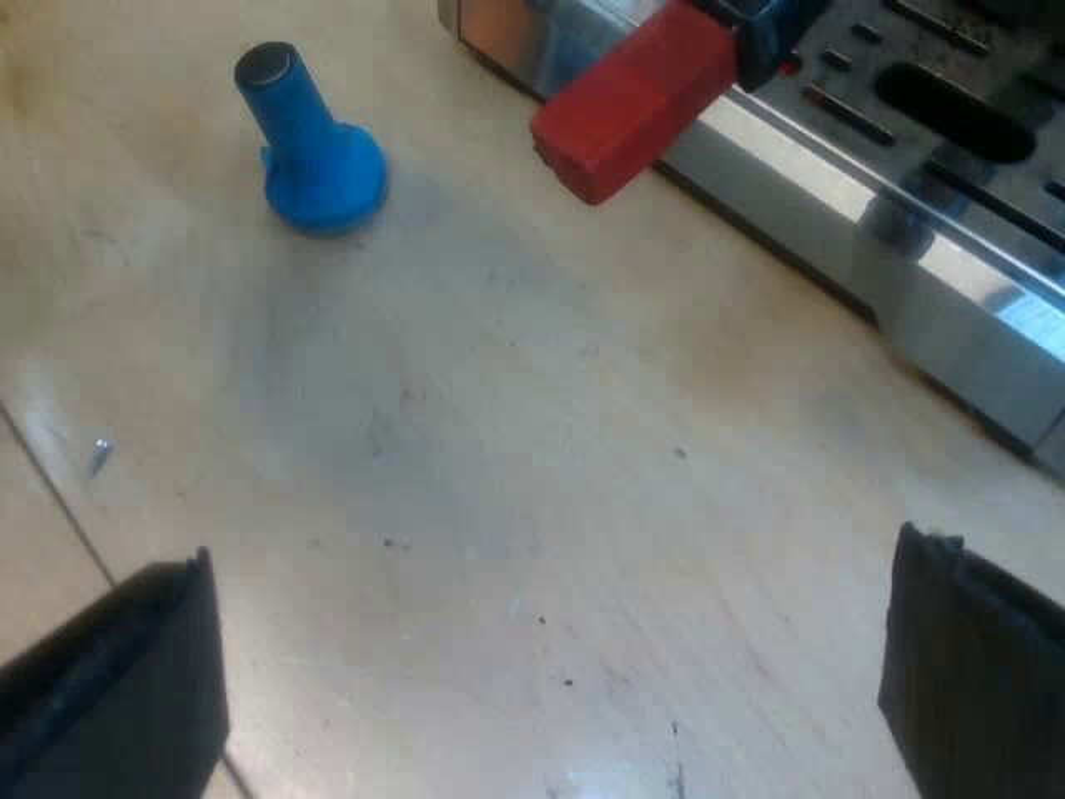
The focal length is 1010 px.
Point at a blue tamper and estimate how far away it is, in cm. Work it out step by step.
Pixel: (307, 142)
Edges: (233, 72), (365, 221)
Apparent size = √((365 − 233)² + (221 − 72)²) = 199 px
Physical size ≈ 7.5 cm
Distance = focal length × physical size ÷ apparent size = 1010 × 7.5 ÷ 199 = 38.1 cm
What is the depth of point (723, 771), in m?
0.305
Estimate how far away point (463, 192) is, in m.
0.420
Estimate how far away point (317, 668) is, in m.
0.339
